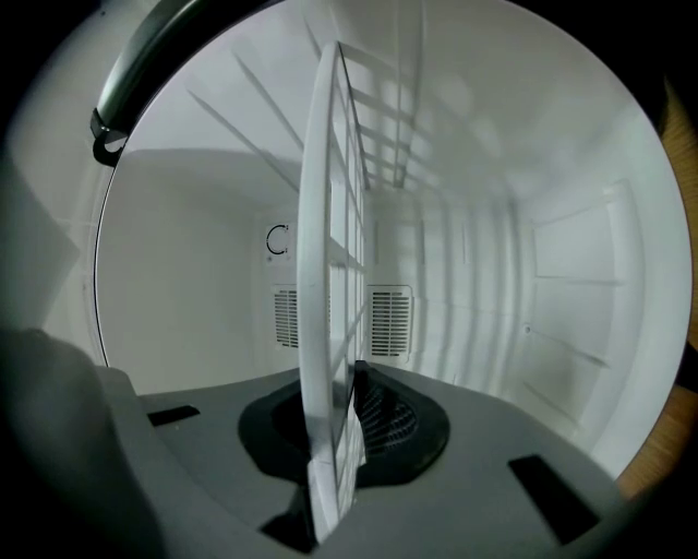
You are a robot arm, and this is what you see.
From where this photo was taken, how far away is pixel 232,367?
17.4 centimetres

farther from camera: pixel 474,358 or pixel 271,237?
pixel 271,237

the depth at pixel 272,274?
22.6 centimetres

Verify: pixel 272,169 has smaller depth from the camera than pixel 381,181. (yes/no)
yes

